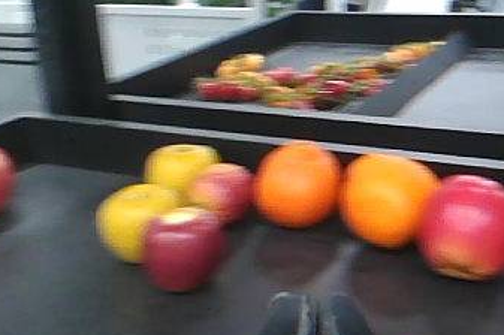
> Grasp planning: width of the brighter red apple at (184, 241)?
7.5 cm
